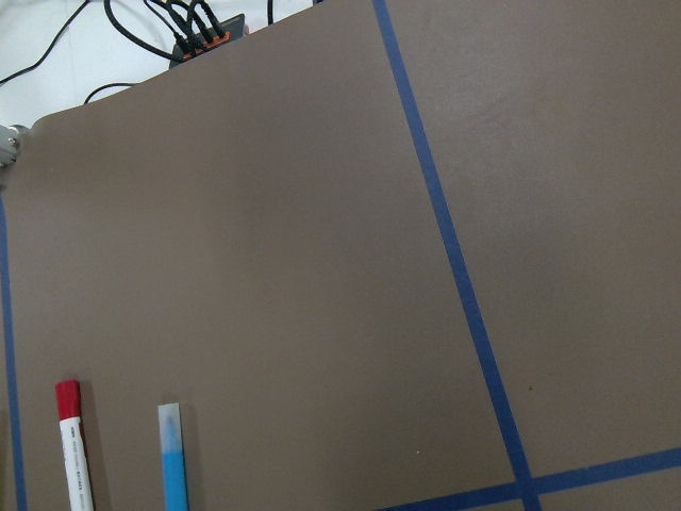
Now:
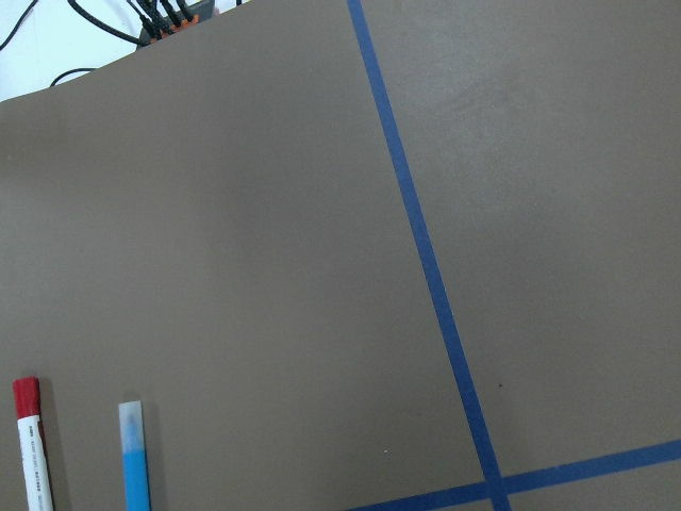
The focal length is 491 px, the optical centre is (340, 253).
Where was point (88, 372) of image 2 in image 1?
[128, 374]
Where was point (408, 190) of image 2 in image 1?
[437, 199]
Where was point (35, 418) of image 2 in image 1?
[76, 420]
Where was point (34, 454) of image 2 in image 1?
[76, 454]
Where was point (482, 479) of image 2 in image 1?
[513, 480]
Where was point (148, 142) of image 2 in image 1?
[185, 154]
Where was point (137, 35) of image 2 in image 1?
[170, 51]
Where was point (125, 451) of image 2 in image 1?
[164, 452]
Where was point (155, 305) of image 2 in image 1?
[193, 310]
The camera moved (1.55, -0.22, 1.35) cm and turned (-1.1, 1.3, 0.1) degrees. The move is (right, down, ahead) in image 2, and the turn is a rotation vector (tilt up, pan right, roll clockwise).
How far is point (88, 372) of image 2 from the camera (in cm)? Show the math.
Same point in image 1: (128, 374)
Lens distortion: small
With the camera's turn undone = (128, 374) rotated by (1.1, -1.3, -0.1) degrees = (116, 366)
Disparity in x = 116 - 88 = 28 px
Pixels from centre = 116 - 340 = -224 px
Depth = (focal length * move right - pixels from centre * move ahead) / disparity = (491 * 1.55 - (-224) * 1.35) / 28 = (761.05 - (-302.4)) / 28 = 1063.45 / 28 = 38.0 cm
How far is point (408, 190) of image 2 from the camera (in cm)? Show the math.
Same point in image 1: (437, 199)
Lens distortion: small
With the camera's turn undone = (437, 199) rotated by (1.1, -1.3, -0.1) degrees = (426, 190)
Disparity in x = 426 - 408 = 18 px
Pixels from centre = 426 - 340 = 86 px
Depth = (focal length * move right - pixels from centre * move ahead) / disparity = (491 * 1.55 - 86 * 1.35) / 18 = (761.05 - 116.1) / 18 = 644.95 / 18 = 35.8 cm
